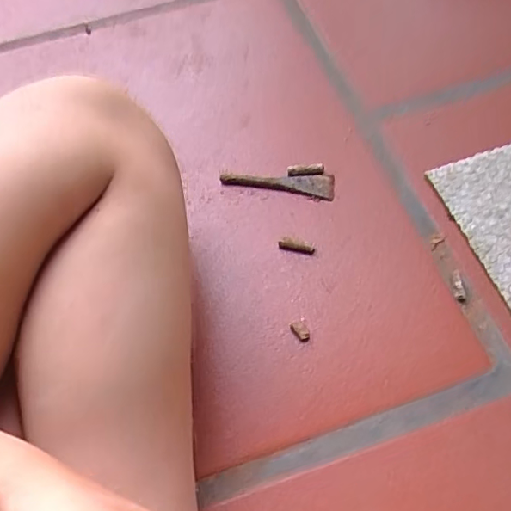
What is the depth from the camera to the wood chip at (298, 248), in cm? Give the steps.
Edge pixels: (277, 242), (315, 250)
True size across the line of sight ≈ 3.2 cm
Apparent size = √((315 - 277)² + (250 - 242)²) = 39 px
Focal length ≈ 540 px
Distance from the camera = focal length × true size / apparent size = 540 × 3.2 / 39 = 44.3 cm
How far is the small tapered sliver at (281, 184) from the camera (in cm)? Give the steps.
Edge pixels: (222, 184), (334, 186)
True size across the line of sight ≈ 10.2 cm
Apparent size = √((334 - 222)² + (186 - 184)²) = 112 px
Distance from the camera = focal length × true size / apparent size = 540 × 10.2 / 112 = 49.2 cm
